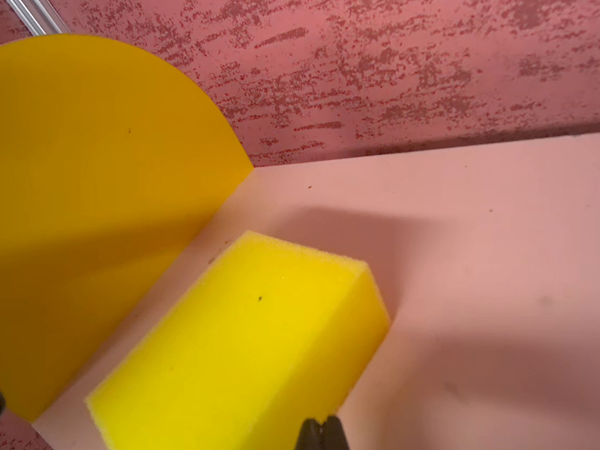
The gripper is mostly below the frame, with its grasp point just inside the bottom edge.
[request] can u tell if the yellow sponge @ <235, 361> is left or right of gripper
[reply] left
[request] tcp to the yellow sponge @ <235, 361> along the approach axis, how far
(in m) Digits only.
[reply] 0.020
